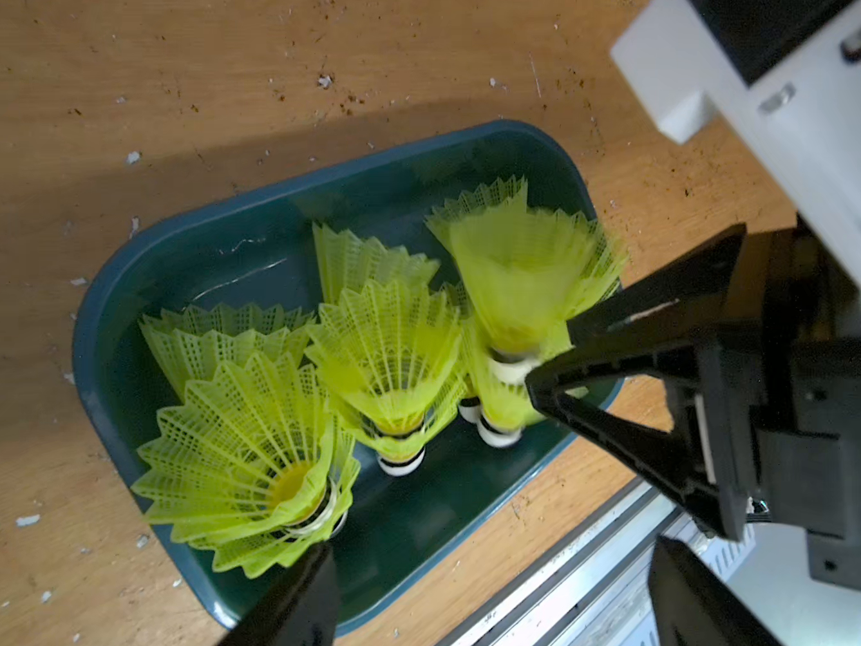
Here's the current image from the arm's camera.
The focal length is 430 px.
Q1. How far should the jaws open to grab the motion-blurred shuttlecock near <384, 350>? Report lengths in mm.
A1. 60 millimetres

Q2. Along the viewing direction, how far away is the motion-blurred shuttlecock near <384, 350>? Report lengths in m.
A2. 0.192 metres

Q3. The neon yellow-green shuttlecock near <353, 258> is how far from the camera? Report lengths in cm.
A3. 20.2 centimetres

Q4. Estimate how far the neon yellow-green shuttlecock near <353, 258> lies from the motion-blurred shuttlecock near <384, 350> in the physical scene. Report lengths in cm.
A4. 4.3 centimetres

